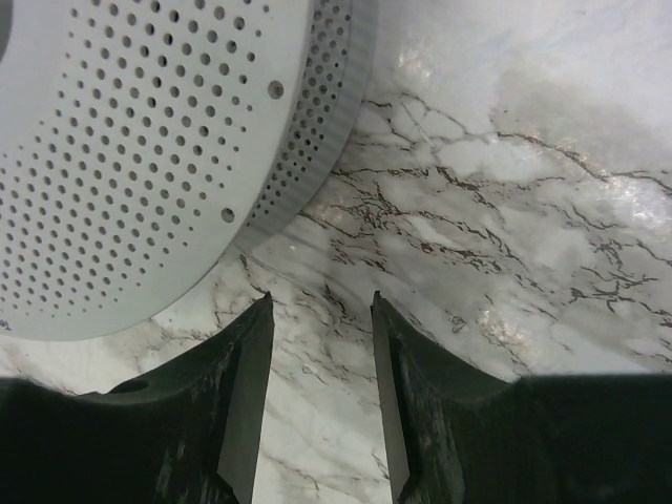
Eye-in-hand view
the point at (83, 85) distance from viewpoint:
96 mm.
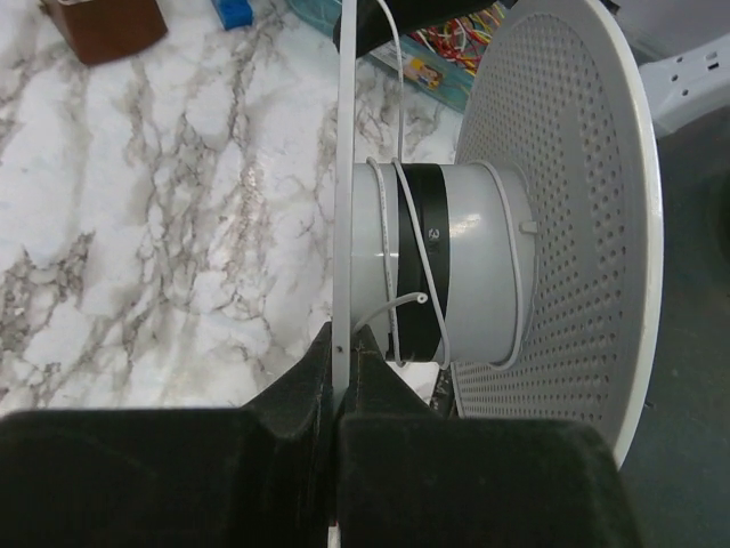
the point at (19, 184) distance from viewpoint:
407 mm.
